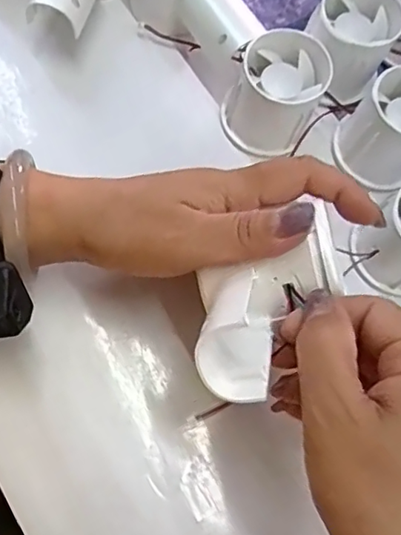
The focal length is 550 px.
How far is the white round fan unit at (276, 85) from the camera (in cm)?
33.5
